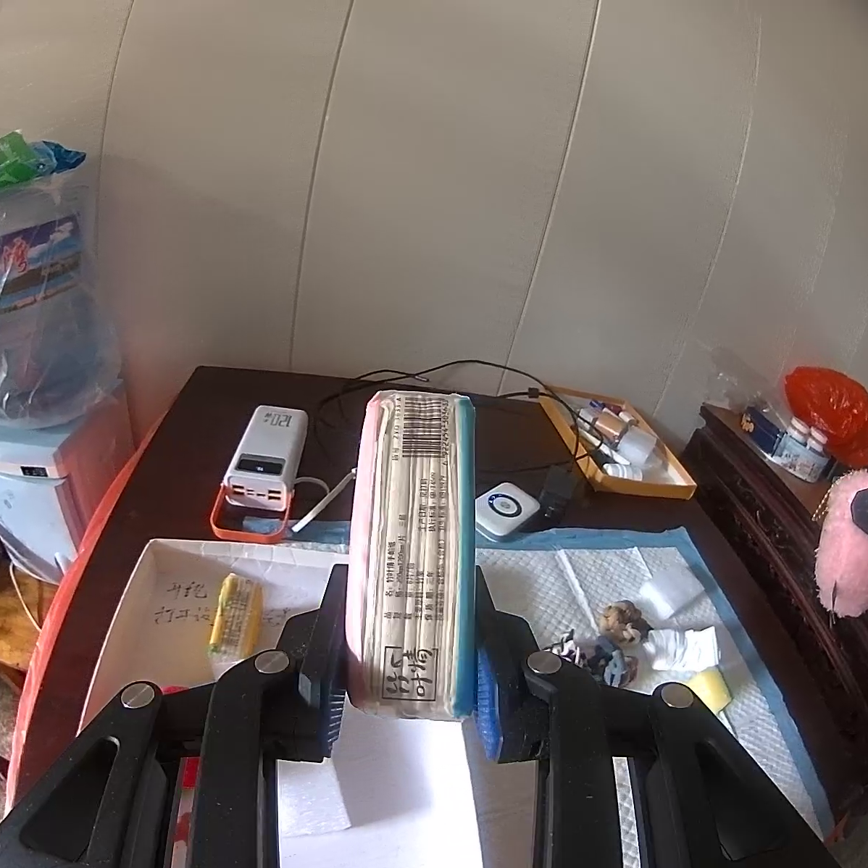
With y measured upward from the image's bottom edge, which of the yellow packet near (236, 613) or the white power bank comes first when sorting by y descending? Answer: The white power bank.
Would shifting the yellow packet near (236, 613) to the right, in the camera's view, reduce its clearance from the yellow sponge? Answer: Yes.
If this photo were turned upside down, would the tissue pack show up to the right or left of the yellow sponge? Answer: Right.
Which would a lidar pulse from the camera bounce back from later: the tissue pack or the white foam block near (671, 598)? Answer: The white foam block.
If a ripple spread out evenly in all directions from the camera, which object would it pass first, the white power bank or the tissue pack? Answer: The tissue pack.
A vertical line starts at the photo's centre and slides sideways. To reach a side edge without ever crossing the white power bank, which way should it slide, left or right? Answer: Right.
